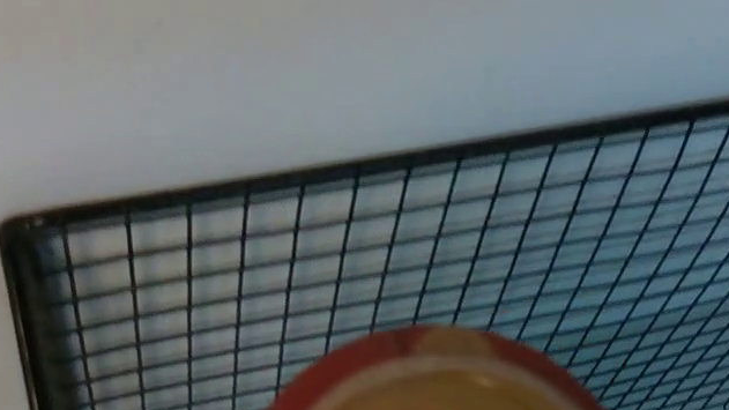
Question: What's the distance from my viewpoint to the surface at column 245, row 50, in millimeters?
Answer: 212

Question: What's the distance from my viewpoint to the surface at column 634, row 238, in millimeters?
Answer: 325

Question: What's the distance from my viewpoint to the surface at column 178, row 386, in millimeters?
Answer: 294

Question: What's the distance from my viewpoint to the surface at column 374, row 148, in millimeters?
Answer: 250

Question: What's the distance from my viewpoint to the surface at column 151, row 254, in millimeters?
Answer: 246

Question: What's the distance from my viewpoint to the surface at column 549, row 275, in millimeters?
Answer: 325

